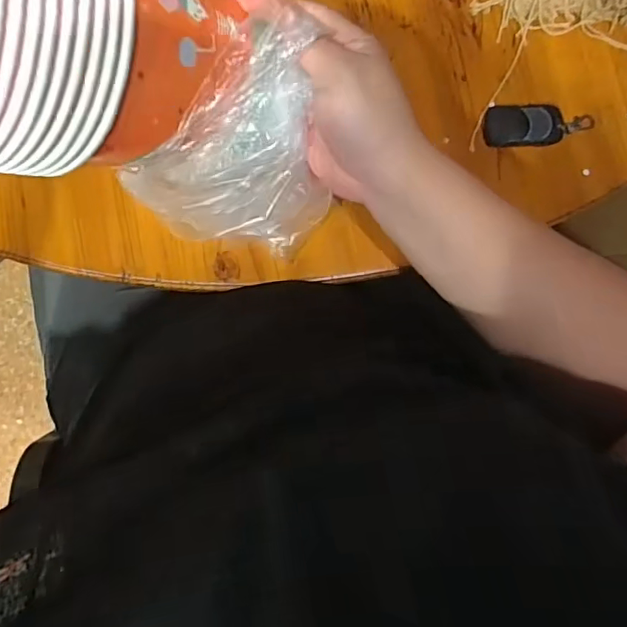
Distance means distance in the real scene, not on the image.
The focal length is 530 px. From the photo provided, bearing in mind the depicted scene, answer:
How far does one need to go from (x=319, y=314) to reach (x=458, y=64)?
257mm

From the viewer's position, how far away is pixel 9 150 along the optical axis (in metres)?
0.274

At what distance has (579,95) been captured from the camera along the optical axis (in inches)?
18.42

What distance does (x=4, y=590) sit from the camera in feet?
0.709

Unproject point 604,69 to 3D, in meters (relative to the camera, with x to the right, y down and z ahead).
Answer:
(0.256, -0.221, 0.467)

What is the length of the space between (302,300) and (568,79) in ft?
1.017

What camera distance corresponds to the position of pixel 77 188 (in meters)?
0.413

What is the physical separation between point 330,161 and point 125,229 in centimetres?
18.4

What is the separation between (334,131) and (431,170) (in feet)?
0.217

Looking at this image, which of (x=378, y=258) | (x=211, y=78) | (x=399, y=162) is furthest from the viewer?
(x=378, y=258)

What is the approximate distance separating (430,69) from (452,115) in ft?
0.154

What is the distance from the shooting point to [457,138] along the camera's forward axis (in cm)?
45.2

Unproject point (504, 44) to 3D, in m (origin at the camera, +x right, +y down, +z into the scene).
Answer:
(0.168, -0.243, 0.455)

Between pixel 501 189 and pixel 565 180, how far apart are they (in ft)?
0.184

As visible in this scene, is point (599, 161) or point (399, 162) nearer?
point (399, 162)

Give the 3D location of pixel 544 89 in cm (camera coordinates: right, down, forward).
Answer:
(20.2, -20.2, 46.4)

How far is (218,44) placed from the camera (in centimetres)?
29.2

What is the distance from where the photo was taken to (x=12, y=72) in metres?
0.284

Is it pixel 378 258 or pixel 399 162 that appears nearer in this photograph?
pixel 399 162

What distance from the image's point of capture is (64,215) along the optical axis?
41.4 centimetres

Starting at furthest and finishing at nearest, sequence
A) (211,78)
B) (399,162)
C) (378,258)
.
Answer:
1. (378,258)
2. (399,162)
3. (211,78)

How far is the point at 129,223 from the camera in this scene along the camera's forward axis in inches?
16.59
